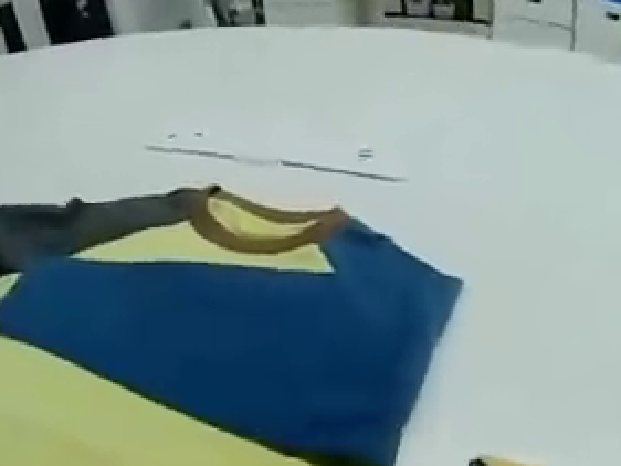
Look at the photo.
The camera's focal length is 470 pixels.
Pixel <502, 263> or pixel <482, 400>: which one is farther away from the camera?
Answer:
pixel <502, 263>
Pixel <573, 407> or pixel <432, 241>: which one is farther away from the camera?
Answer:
pixel <432, 241>
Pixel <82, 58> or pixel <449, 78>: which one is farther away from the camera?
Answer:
pixel <82, 58>
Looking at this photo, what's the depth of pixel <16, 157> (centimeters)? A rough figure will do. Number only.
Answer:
54
